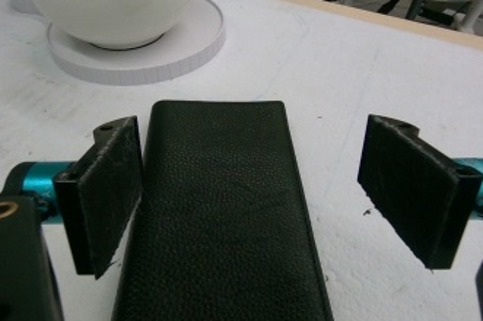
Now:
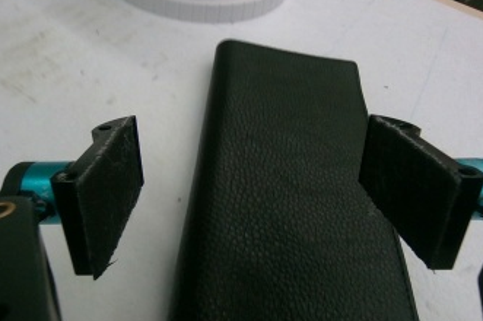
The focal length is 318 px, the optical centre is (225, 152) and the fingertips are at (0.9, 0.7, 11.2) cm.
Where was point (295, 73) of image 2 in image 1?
[224, 123]
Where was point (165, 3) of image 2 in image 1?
[106, 73]
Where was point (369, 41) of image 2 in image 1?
[304, 74]
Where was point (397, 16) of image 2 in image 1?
[330, 44]
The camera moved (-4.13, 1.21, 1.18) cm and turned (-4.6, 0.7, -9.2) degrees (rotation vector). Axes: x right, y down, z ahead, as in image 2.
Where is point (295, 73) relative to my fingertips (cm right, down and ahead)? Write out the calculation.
In image 1: (224, 123)
Lens distortion: small
Without the rotation = (224, 123) rotated by (4.6, -0.7, 9.2) degrees = (227, 97)
Disparity in x = 227 - 295 = -68 px
Pixels from centre = 227 - 225 = 2 px
Depth = (focal length * move right - pixels from centre * move ahead) / disparity = (318 * (-4.13) - 2 * 1.18) / (-68) = (-1313.34 - 2.36) / (-68) = -1315.7 / (-68) = 19.3 cm
Right of the camera = (x - centre x) * depth / focal length = (295 - 225) * 19.3 / 318 = 4.2 cm
Down from the camera = (y - centre y) * depth / focal length = (73 - 152) * 19.3 / 318 = -4.8 cm
From the fingertips = (right, down, depth) - fingertips = (4.2, -4.8, 19.3) - (0.9, 0.7, 11.2) = (3.3, -5.5, 8.1) cm
Would closing now pinch that exact spot? no
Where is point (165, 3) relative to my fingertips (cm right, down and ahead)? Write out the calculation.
In image 1: (106, 73)
Lens distortion: small
Without the rotation = (106, 73) rotated by (4.6, -0.7, 9.2) degrees = (115, 26)
Disparity in x = 115 - 165 = -50 px
Pixels from centre = 115 - 225 = -110 px
Depth = (focal length * move right - pixels from centre * move ahead) / disparity = (318 * (-4.13) - (-110) * 1.18) / (-50) = (-1313.34 - (-129.8)) / (-50) = -1183.54 / (-50) = 23.7 cm
Right of the camera = (x - centre x) * depth / focal length = (165 - 225) * 23.7 / 318 = -4.5 cm
Down from the camera = (y - centre y) * depth / focal length = (3 - 152) * 23.7 / 318 = -11.1 cm
From the fingertips = (right, down, depth) - fingertips = (-4.5, -11.1, 23.7) - (0.9, 0.7, 11.2) = (-5.4, -11.8, 12.5) cm
Would closing now pinch that exact spot? no
